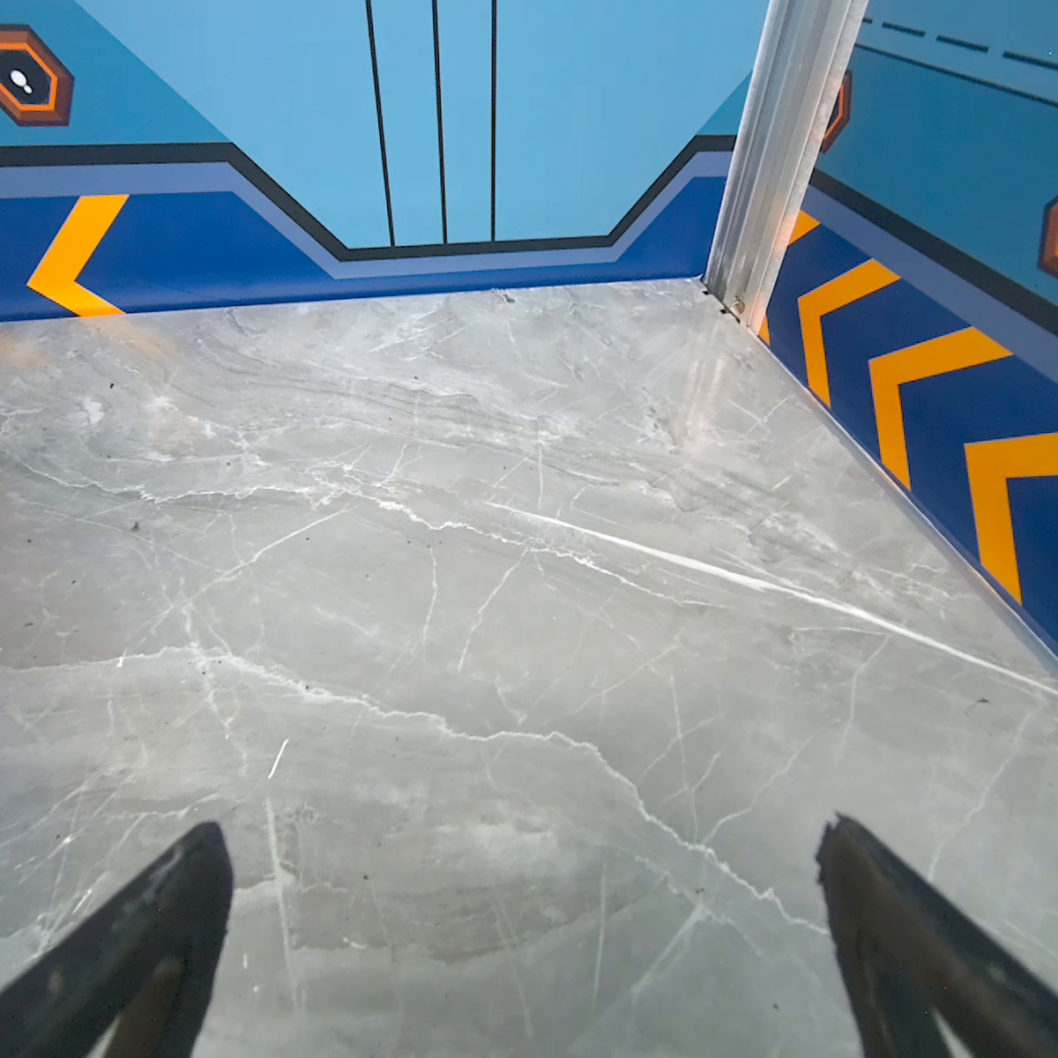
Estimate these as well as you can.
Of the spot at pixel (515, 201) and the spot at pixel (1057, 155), the spot at pixel (515, 201) is lower.
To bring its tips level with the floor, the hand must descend 83 mm.
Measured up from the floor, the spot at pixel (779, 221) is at 36 mm.
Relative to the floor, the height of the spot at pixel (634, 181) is 51 mm.
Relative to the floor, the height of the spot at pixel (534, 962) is 0 mm.
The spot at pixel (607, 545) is 0 mm above the floor.
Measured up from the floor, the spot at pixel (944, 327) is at 38 mm.
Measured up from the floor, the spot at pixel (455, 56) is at 120 mm.
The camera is 184 mm above the floor.
